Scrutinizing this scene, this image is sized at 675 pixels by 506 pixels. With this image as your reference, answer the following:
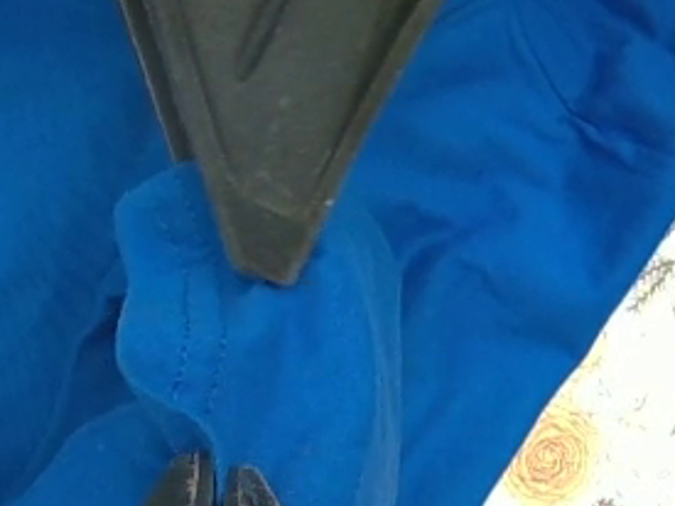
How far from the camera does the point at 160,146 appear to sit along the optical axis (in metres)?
0.275

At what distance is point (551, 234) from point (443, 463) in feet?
0.267

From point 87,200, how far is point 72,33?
0.154 ft

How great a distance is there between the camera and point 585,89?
33.8 cm

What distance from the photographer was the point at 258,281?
17.1cm

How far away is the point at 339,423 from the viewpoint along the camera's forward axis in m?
0.164

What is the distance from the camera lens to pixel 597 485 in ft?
1.108

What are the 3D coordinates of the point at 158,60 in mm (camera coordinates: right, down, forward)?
(-33, -35, 181)

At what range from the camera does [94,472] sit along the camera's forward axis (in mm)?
213

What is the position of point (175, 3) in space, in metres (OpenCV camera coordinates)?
(-0.026, -0.039, 0.156)

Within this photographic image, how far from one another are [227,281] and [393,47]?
0.049 meters

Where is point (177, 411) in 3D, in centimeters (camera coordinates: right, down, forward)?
(-2.6, 2.5, 15.2)

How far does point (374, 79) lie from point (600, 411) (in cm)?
21.0

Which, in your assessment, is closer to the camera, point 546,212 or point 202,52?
point 202,52

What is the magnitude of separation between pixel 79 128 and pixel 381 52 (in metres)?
0.126

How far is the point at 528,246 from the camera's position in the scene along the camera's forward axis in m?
0.320

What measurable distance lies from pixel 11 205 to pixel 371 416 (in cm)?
13.7

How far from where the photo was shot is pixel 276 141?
0.166 metres

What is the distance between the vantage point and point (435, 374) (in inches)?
12.23
